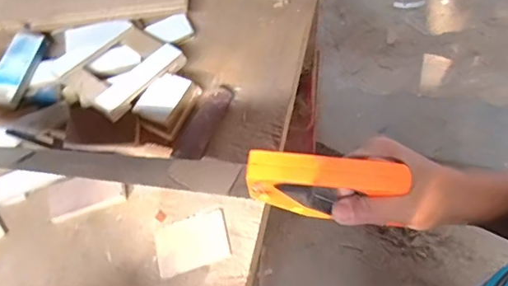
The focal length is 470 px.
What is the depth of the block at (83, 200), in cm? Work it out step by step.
Edge pixels: (48, 208), (125, 184)
Real span ≈ 8.6 cm
Span in the image = sqrt((125 - 48)^2 + (208 - 184)^2) = 81 px
Depth = focal length * real span / span in the image = 470 * 8.6 / 81 = 49.9 cm
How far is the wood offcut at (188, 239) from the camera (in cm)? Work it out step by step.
Edge pixels: (156, 255), (227, 231)
Real span ≈ 7.6 cm
Span in the image = sqrt((227 - 156)^2 + (255 - 231)^2) = 75 px
Depth = focal length * real span / span in the image = 470 * 7.6 / 75 = 47.6 cm
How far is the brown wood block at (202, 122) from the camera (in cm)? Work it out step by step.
Edge pixels: (223, 85), (182, 158)
Real span ≈ 9.5 cm
Span in the image = sqrt((223 - 182)^2 + (158 - 85)^2) = 84 px
Depth = focal length * real span / span in the image = 470 * 9.5 / 84 = 53.2 cm
